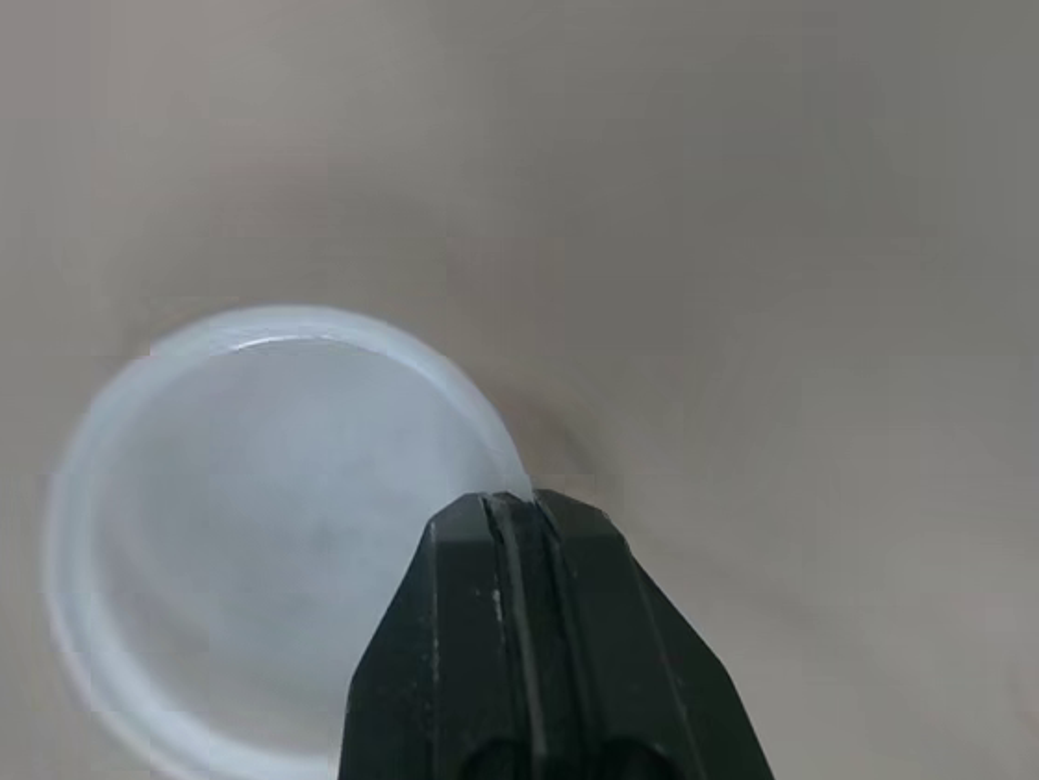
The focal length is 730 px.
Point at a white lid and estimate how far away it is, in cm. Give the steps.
Position in the image: (250, 482)
Edges: (126, 741), (388, 326)
Apparent size = sqrt((388 - 126)**2 + (741 - 326)**2) = 491 px
Physical size ~ 7.2 cm
Distance = focal length * physical size / apparent size = 730 * 7.2 / 491 = 10.7 cm
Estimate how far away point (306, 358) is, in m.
0.107
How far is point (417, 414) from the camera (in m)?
0.107
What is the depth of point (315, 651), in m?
0.109
